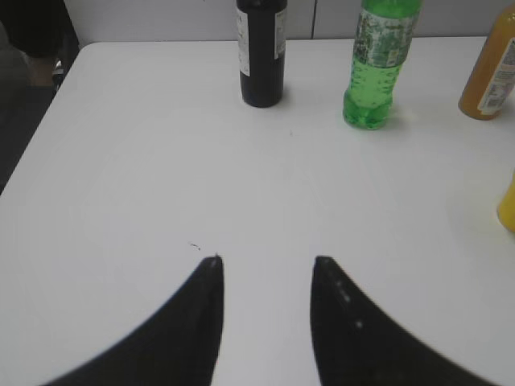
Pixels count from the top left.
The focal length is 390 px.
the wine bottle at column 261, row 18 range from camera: 0.45 m
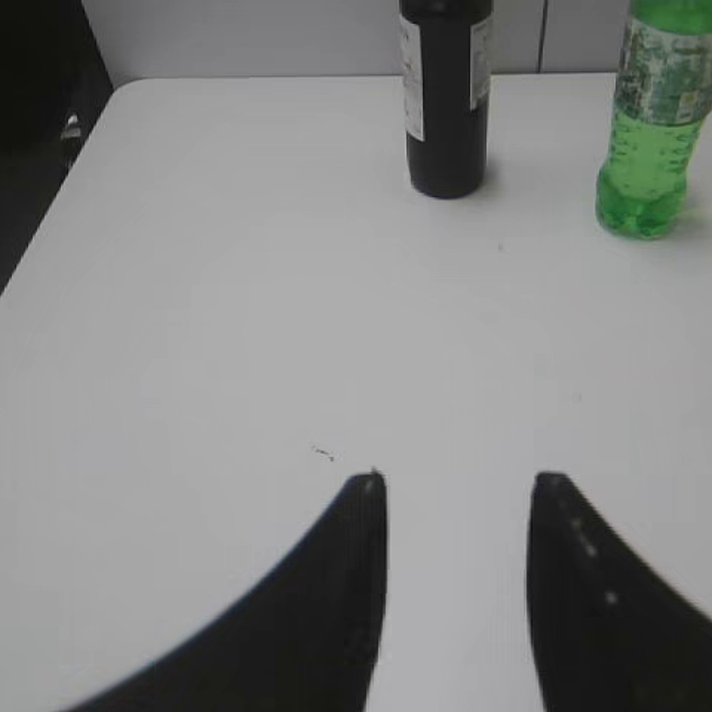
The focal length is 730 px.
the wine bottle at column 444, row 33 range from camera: 0.45 m
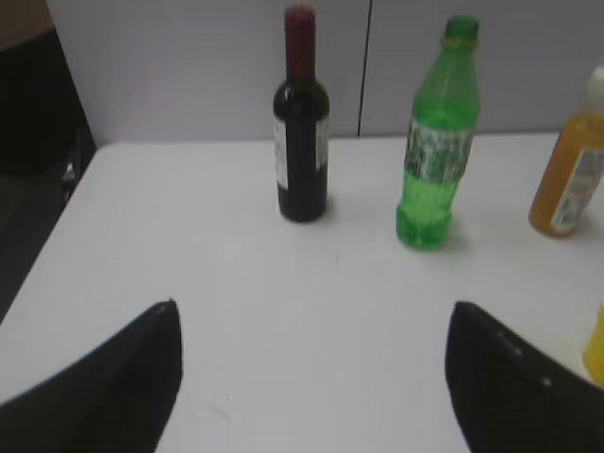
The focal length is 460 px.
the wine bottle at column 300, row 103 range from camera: 0.46 m
